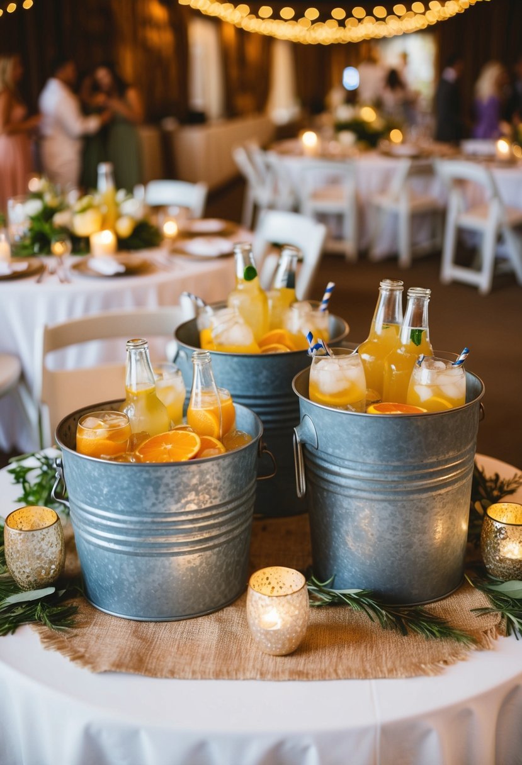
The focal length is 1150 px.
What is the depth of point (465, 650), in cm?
124.5
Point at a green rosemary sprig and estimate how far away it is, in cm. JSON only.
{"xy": [386, 612], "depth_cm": 129.8}
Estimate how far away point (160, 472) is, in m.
1.22
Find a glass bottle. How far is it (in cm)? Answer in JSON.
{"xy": [383, 335], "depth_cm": 144.1}
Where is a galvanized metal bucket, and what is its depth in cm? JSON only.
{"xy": [387, 496], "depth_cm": 127.1}
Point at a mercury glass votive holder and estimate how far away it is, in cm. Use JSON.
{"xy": [277, 609], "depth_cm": 121.8}
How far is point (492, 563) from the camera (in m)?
1.36
